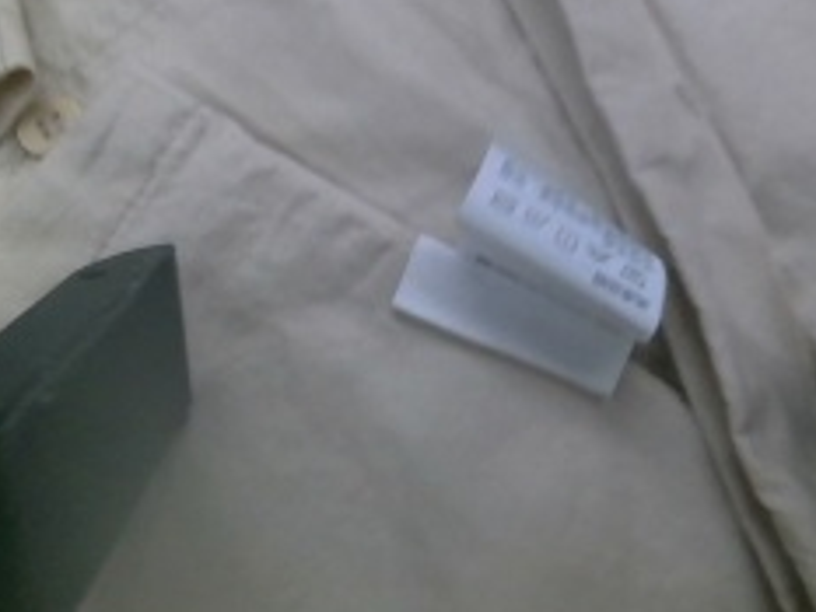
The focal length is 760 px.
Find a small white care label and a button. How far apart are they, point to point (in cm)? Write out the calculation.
Small white care label: pixel (548, 285), depth ≈ 9.5 cm
Button: pixel (54, 113), depth ≈ 11.8 cm
Gap across the image ≈ 7.7 cm
Depth gap = 11.8 - 9.5 = 2.3 cm
Total distance = √(gap across the image² + depth gap²) = √(7.7² + 2.3²) = 8.0 cm
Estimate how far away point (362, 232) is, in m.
0.11
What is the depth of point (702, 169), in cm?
11.0
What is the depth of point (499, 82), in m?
0.12
